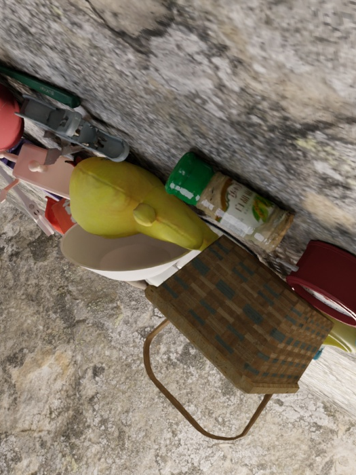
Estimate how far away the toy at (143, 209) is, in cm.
70.8
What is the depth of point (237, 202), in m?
0.52
